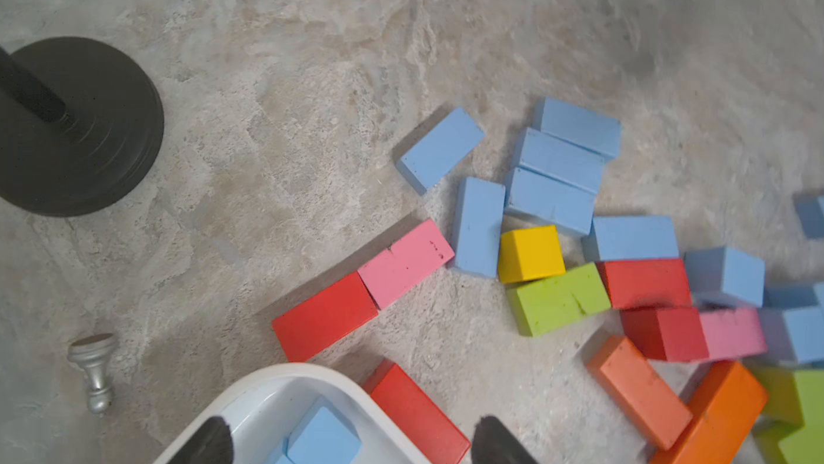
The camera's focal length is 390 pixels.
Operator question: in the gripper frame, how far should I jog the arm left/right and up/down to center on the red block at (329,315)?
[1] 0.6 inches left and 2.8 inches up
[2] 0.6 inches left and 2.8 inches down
2
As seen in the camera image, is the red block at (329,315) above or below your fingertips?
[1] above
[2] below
1
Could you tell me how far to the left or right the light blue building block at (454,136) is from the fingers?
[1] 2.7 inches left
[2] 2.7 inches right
2
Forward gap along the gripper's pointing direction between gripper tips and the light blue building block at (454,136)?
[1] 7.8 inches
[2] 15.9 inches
1
